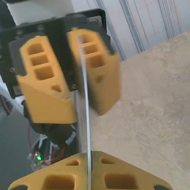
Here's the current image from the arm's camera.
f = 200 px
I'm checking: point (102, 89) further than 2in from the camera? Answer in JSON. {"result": true}
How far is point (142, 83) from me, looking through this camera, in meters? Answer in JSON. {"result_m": 0.550}
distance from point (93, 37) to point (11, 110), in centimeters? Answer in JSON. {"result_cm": 70.7}
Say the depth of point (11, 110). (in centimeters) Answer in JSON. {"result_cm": 76.1}
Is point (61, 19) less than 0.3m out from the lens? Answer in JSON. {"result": true}
